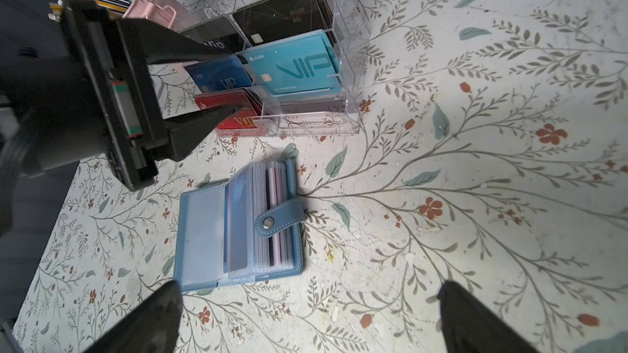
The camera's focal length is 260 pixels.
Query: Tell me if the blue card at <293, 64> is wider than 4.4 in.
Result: Nope
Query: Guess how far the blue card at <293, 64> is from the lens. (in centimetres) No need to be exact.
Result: ~24 cm
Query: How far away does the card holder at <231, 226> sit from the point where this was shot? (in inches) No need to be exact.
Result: ~10 in
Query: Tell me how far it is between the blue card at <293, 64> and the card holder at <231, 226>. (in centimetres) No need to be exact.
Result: ~16 cm
